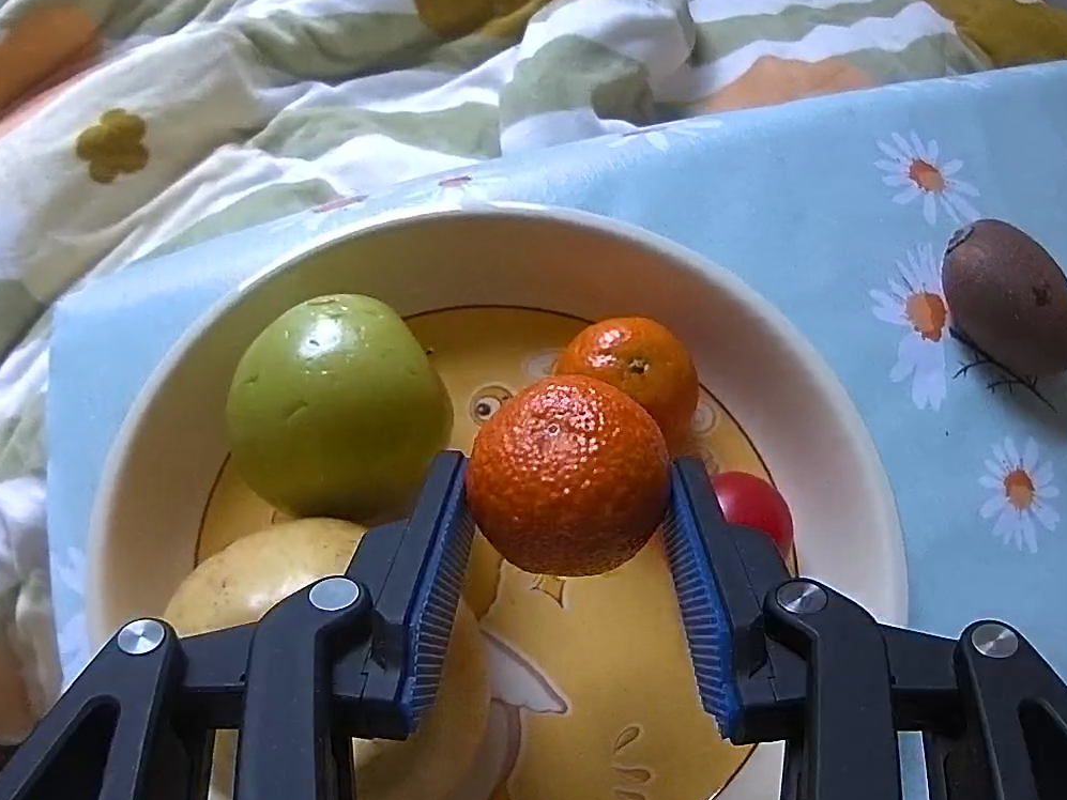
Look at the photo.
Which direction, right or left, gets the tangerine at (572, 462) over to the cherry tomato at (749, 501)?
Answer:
right
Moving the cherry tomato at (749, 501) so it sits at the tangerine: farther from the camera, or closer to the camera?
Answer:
closer
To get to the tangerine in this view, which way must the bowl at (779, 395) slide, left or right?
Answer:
left
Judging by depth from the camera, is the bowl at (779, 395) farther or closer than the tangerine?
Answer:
farther
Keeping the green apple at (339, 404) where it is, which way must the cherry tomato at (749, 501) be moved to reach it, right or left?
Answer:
left
